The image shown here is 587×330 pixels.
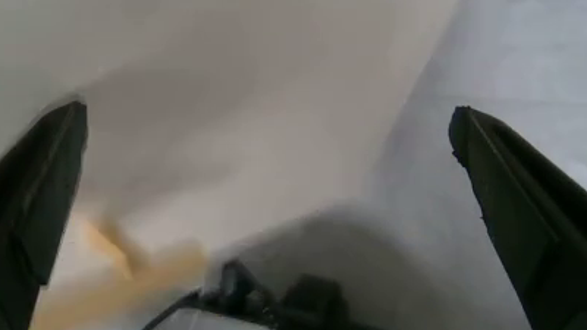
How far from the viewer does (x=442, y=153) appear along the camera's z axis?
2.208 feet

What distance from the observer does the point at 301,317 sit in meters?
0.573

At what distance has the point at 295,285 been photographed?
2.309ft

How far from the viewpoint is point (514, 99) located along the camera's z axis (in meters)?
0.659

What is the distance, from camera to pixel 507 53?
2.152 feet

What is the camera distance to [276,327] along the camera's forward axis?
20.83 inches

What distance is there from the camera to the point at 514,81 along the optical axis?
657 mm

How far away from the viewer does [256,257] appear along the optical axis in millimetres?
804

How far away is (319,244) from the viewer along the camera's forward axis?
0.756m
